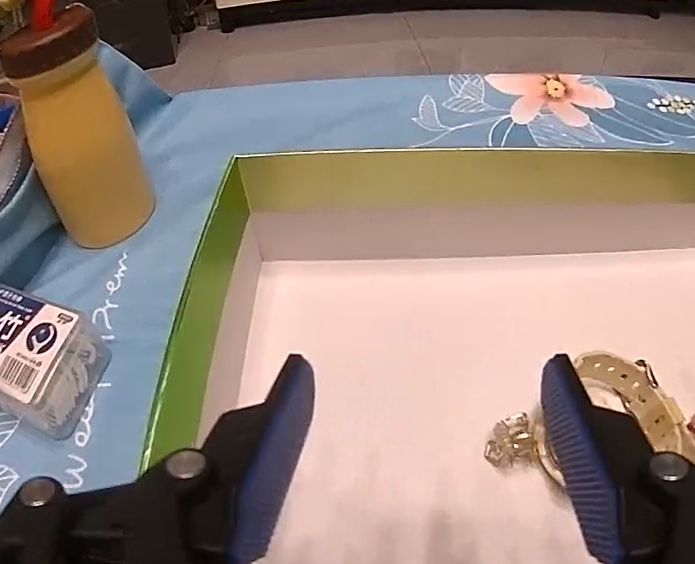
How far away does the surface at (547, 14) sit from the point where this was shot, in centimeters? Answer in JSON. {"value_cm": 163.1}
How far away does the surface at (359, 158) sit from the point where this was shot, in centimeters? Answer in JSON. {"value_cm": 23.4}
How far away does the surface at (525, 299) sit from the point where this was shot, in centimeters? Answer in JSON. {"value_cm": 25.8}
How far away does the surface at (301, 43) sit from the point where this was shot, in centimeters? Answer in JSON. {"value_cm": 152.2}
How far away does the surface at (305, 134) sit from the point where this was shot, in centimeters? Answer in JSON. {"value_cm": 37.5}
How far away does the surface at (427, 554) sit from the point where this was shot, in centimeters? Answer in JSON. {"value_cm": 18.3}
